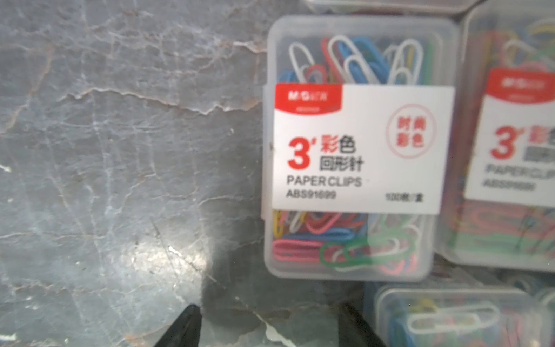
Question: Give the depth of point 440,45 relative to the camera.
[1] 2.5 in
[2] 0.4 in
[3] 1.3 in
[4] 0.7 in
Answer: 1

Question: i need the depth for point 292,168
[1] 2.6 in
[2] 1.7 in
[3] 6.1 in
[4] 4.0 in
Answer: 1

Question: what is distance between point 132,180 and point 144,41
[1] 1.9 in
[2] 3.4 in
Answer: 1

